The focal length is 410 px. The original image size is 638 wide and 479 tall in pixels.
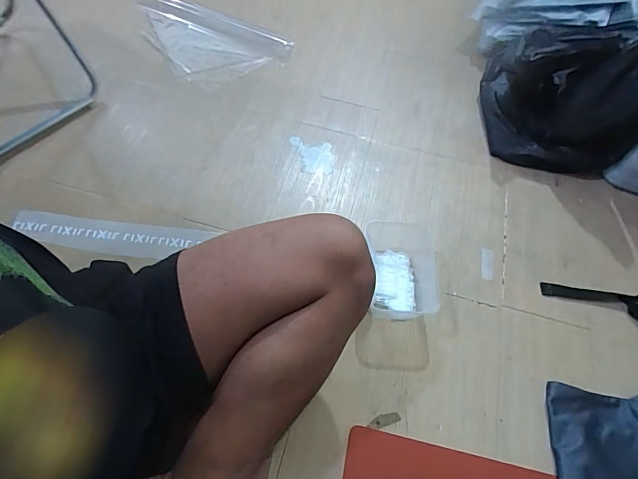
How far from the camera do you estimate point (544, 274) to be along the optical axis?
0.790 meters

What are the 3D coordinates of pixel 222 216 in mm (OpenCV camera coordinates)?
(-189, -44, 794)

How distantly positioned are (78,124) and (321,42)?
2.208ft

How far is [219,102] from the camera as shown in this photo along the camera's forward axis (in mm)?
991

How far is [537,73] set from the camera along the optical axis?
2.949 ft

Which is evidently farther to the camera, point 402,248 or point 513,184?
point 513,184

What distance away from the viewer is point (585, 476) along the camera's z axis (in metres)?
0.586

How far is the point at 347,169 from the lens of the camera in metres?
0.904

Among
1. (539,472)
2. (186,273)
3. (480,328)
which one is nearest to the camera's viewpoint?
(186,273)

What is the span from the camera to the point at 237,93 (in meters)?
1.005

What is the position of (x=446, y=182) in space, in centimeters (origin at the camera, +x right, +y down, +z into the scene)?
(27.1, -12.1, 89.6)

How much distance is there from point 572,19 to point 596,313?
0.720 metres

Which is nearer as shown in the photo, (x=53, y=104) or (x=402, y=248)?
(x=402, y=248)

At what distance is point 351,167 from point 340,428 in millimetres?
532

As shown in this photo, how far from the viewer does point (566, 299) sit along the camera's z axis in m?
0.773

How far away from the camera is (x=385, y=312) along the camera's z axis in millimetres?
716

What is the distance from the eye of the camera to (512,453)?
61.5cm

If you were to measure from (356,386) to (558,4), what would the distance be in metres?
1.020

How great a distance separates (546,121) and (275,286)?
2.522 feet

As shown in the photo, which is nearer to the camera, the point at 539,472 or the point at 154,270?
the point at 154,270

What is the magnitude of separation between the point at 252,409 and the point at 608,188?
882 mm

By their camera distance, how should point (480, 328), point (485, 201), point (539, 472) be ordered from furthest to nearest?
1. point (485, 201)
2. point (480, 328)
3. point (539, 472)

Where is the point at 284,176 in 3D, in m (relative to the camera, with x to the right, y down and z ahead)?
(-0.074, -0.131, 0.863)
